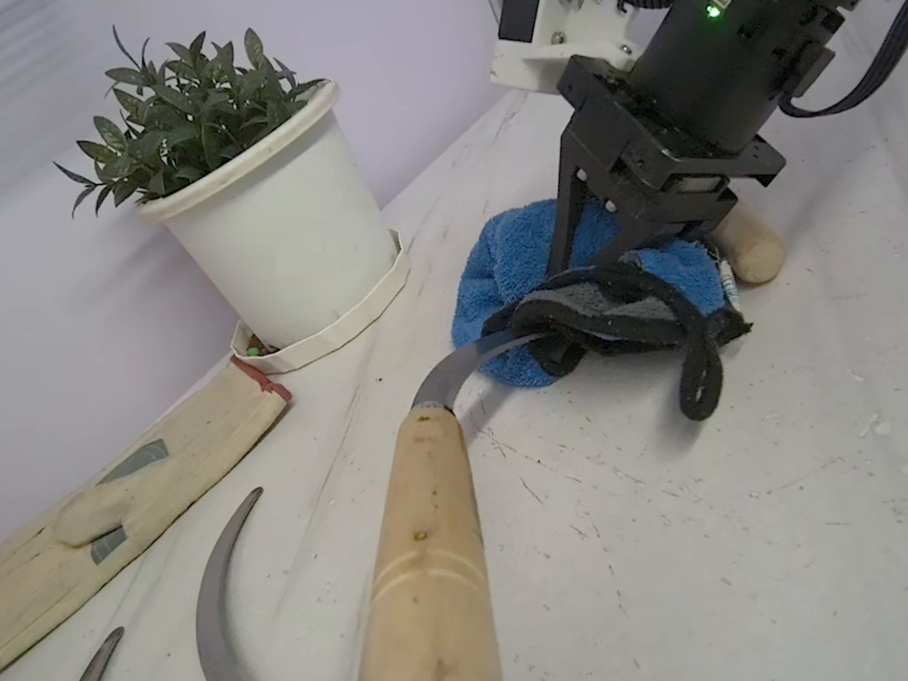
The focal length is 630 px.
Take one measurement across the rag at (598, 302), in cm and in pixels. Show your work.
Actual size: about 15.4 cm
Edge pixels: (461, 277), (747, 330)
Size in pixels = sqrt((747 - 461)^2 + (330 - 277)^2) = 291 px
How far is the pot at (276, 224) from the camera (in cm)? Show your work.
Actual size: about 12.5 cm
Edge pixels: (241, 153), (345, 313)
Size in pixels = sqrt((345 - 241)^2 + (313 - 153)^2) = 191 px
Distance = focal length * actual size / size in pixels = 630 * 12.5 / 191 = 41.2 cm
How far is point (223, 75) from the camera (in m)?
0.448
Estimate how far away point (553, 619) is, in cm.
22.4
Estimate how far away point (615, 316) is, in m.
0.277
